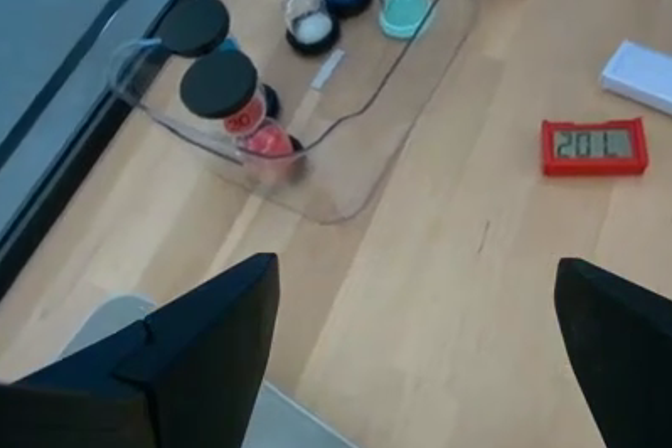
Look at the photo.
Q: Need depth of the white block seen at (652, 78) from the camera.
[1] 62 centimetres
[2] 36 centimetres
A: 2
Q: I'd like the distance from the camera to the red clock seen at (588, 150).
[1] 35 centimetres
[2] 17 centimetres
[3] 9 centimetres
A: 1
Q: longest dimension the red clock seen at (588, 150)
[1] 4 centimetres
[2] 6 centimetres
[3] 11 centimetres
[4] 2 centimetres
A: 2
